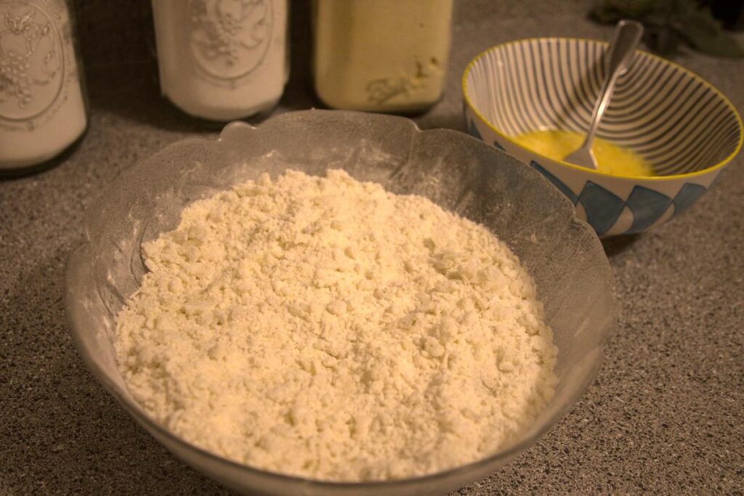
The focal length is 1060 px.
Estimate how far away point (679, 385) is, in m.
0.601
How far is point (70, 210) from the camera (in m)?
0.666
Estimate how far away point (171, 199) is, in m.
0.605
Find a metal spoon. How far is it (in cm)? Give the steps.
Location: (612, 72)
Opposite edges: (580, 163), (631, 21)
Size in pixels = sqrt((631 - 580)^2 + (163 - 21)^2) = 151 px
True size: about 10.5 cm
Distance from the camera = focal length * true size / size in pixels = 1060 * 10.5 / 151 = 73.7 cm
